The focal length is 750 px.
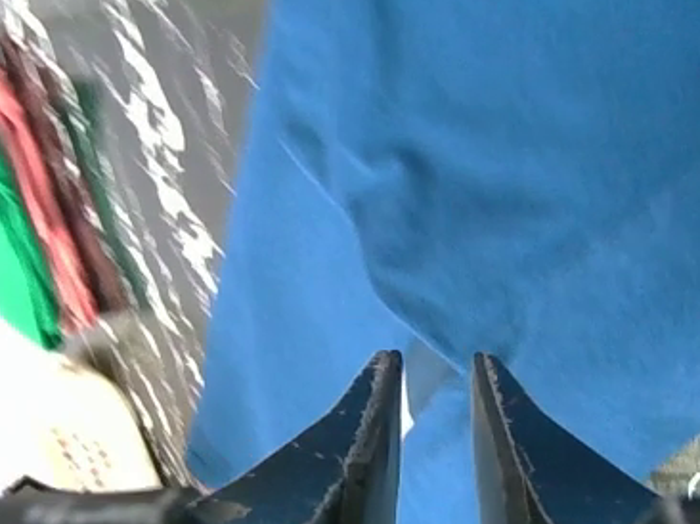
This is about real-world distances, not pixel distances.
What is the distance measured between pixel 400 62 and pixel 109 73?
0.265 metres

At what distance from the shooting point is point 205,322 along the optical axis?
479 millimetres

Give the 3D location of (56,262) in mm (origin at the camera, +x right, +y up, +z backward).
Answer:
(-236, -1, -641)

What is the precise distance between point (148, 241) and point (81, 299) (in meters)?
0.175

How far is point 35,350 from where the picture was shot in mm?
732

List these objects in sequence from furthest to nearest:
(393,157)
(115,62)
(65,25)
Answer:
(65,25) > (115,62) > (393,157)

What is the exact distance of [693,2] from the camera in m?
0.153

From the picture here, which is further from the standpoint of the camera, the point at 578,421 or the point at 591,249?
the point at 578,421

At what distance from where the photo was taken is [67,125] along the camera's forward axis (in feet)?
1.787

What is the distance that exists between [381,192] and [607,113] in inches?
4.11

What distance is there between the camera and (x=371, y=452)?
3.68 inches

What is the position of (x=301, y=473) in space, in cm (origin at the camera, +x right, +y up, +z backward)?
(-0.5, -2.4, -8.7)

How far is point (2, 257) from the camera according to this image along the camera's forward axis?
66.3 cm

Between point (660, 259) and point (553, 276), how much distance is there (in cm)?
3.9

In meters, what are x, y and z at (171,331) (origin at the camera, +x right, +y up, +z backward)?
(-0.123, -0.049, -0.541)

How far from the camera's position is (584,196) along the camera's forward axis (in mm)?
198

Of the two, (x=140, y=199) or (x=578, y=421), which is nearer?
(x=578, y=421)

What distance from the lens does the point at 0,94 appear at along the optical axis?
607mm

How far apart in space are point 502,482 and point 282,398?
13.89 inches

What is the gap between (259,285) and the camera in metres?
0.390

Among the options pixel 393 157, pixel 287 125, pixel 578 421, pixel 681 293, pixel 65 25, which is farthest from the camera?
pixel 65 25

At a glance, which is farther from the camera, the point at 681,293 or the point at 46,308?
the point at 46,308

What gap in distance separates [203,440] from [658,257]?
0.444m
